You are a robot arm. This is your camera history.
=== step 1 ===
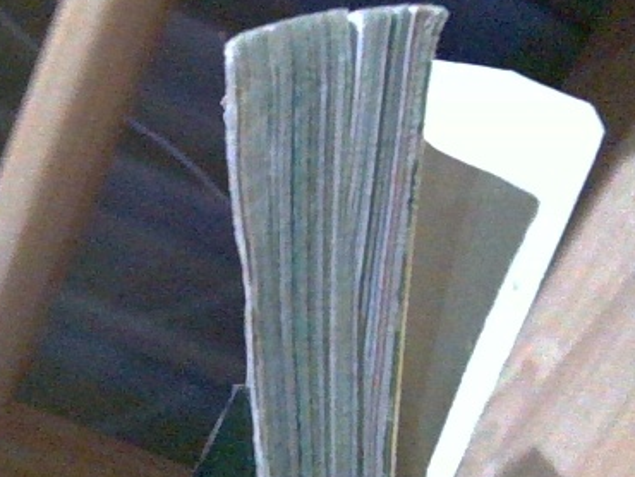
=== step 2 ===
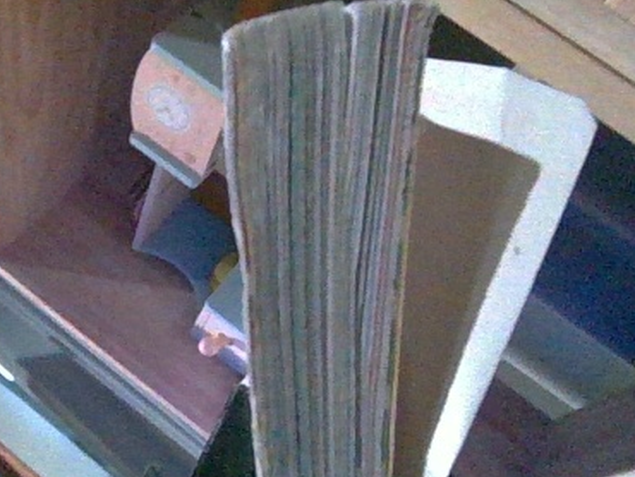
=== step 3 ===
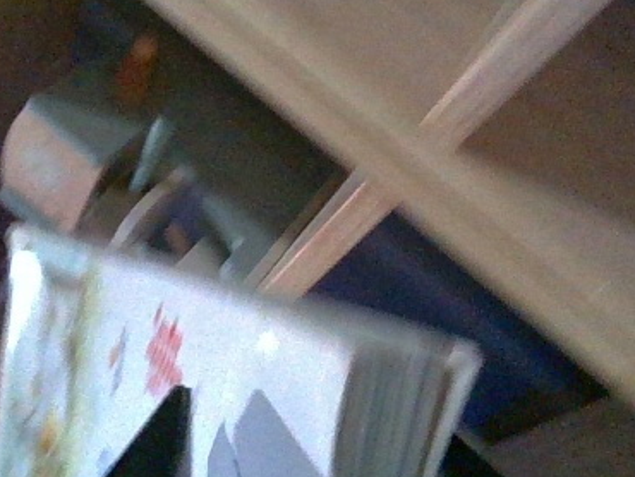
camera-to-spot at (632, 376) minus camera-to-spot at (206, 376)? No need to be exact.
17 centimetres

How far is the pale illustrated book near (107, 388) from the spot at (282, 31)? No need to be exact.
17 centimetres

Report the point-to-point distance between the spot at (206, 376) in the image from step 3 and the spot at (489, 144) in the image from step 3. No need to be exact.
21 centimetres

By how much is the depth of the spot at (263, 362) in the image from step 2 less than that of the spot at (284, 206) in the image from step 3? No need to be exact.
42 centimetres

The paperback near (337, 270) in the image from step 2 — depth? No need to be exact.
7 centimetres

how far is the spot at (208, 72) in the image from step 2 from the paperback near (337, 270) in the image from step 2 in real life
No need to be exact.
40 centimetres

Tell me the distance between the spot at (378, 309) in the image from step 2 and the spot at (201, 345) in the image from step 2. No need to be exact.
63 centimetres

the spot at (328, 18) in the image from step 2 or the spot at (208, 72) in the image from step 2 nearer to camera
the spot at (328, 18) in the image from step 2

